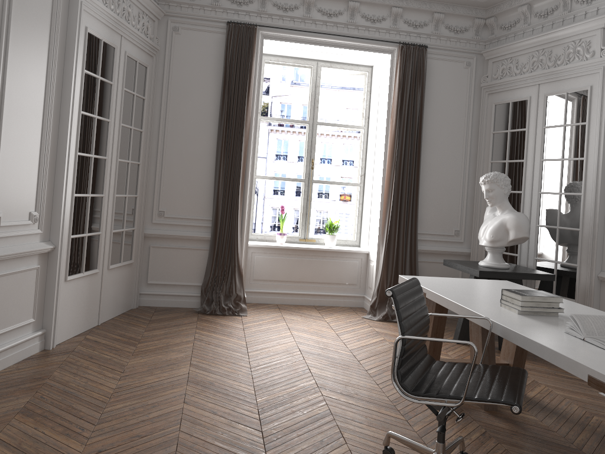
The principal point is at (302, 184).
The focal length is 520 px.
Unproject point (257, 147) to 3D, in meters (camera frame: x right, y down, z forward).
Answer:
(-0.56, -0.46, 6.46)

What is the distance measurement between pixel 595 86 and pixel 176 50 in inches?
165

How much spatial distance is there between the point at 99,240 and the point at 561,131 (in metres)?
4.49

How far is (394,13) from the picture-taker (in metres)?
5.97

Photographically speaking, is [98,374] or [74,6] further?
[74,6]

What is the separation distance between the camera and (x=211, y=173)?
225 inches

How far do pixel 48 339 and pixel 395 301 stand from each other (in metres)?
2.93

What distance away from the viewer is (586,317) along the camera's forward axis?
2431 millimetres

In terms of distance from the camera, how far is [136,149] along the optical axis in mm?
5242

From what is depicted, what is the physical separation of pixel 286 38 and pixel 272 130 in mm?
3615

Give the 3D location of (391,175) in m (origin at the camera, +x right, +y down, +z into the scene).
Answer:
(1.01, -0.10, 5.92)

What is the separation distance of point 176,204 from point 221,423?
10.2 ft

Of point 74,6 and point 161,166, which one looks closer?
point 74,6

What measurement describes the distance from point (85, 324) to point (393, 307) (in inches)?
125

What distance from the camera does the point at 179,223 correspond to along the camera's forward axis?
5647 millimetres

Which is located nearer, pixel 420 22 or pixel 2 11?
pixel 2 11

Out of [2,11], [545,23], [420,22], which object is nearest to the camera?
[2,11]

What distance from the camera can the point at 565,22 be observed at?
523cm

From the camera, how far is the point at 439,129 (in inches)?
242

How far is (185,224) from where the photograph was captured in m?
5.66

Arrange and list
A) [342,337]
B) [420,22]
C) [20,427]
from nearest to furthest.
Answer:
[20,427], [342,337], [420,22]

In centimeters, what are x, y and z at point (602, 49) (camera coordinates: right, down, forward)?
(277, -124, 481)

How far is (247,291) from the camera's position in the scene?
20.0 ft
